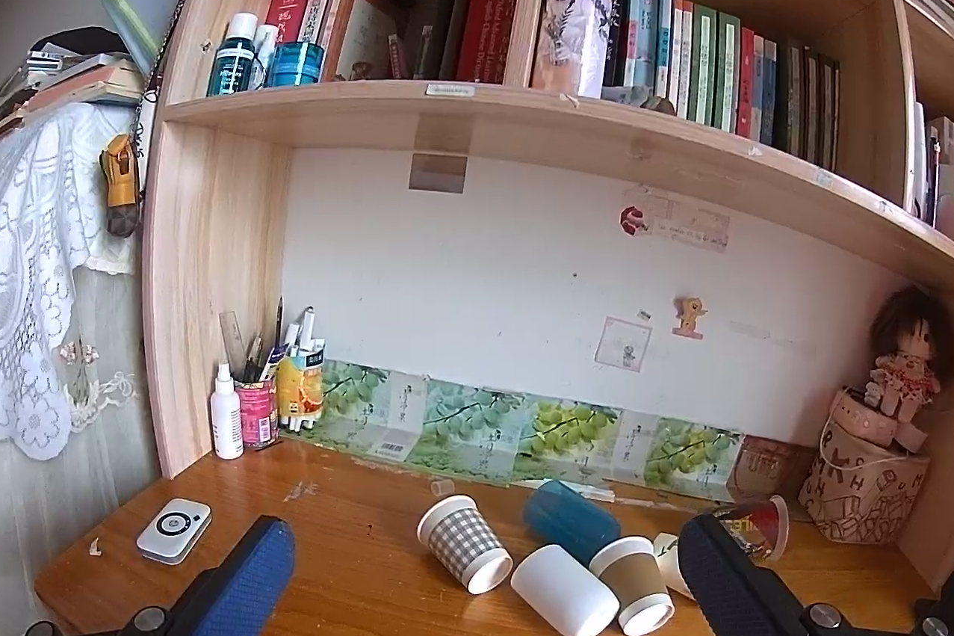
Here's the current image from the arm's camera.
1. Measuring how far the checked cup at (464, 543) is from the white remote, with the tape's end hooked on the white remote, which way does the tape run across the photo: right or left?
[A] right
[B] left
A
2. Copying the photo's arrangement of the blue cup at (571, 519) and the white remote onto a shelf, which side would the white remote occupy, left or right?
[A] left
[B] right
A
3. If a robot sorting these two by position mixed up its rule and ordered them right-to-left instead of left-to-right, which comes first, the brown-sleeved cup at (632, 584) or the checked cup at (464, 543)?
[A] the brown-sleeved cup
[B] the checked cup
A
